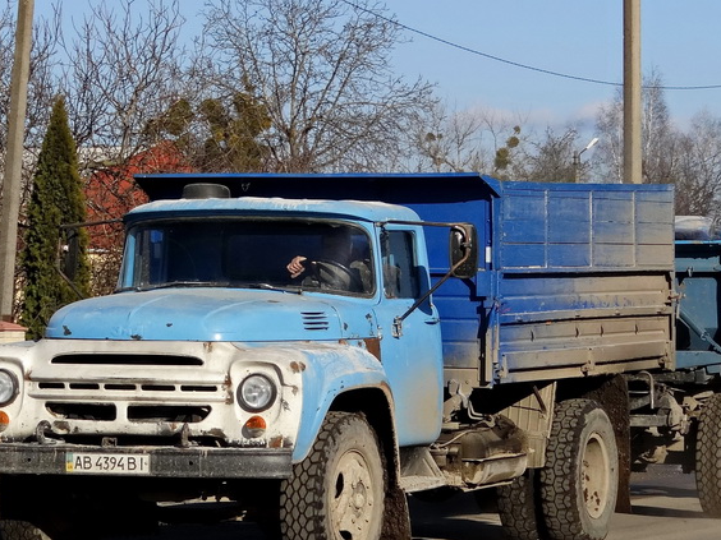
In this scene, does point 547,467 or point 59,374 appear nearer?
point 59,374

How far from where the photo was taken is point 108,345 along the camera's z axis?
410 inches

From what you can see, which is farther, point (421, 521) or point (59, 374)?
point (421, 521)

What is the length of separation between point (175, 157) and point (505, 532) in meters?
26.0

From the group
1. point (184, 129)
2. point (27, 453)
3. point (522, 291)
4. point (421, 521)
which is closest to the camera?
point (27, 453)

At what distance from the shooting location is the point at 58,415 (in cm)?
1057

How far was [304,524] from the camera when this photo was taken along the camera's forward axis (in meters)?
10.4

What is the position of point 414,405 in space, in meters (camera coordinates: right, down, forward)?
(0.35, 0.87, 11.68)

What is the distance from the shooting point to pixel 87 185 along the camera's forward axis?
3580cm

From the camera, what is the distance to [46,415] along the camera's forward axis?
10.6m

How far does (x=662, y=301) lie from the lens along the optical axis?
14723 mm

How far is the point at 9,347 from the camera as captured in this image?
10.8 m

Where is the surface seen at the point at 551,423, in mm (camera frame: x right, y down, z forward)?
(1371, 1100, 13083)

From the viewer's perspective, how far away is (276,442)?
1013 cm

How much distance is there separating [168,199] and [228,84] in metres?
30.1

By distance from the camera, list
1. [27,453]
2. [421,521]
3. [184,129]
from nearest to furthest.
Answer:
[27,453], [421,521], [184,129]

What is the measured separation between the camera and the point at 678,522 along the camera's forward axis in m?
15.5

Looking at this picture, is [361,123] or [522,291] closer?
[522,291]

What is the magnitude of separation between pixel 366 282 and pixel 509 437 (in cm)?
195

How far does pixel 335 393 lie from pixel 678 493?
9081mm

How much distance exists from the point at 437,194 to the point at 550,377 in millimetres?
1534

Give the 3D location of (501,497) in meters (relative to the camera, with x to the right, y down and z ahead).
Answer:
(1.02, 1.64, 13.18)

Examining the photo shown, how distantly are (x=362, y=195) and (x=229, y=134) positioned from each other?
2822 centimetres
